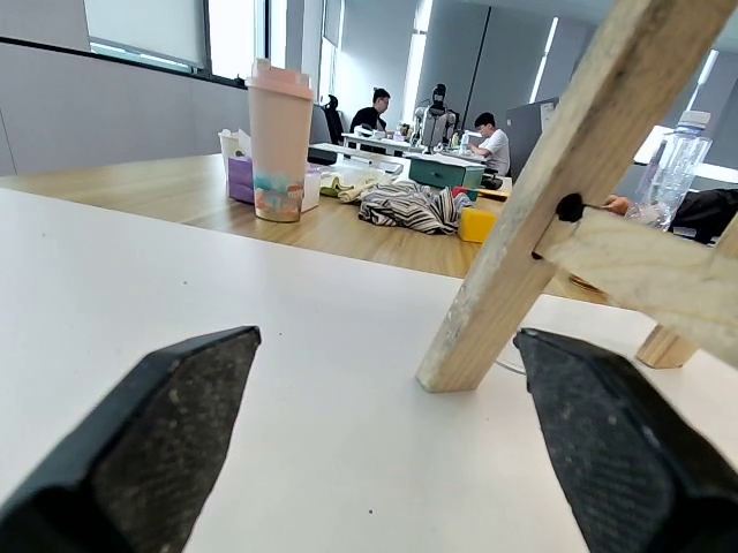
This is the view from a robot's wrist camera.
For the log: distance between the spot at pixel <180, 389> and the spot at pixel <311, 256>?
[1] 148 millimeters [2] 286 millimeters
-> [2]
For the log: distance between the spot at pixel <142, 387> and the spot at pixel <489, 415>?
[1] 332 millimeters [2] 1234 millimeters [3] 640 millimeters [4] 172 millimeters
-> [4]
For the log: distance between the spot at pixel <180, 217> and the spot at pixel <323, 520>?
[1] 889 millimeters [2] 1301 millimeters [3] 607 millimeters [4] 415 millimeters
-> [4]
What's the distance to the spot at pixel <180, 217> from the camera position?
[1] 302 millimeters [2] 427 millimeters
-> [2]
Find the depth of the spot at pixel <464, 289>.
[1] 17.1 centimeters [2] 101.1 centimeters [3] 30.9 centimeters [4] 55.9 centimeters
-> [1]
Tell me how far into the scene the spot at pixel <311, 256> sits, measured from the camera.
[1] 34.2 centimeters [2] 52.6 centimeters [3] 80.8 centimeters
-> [1]
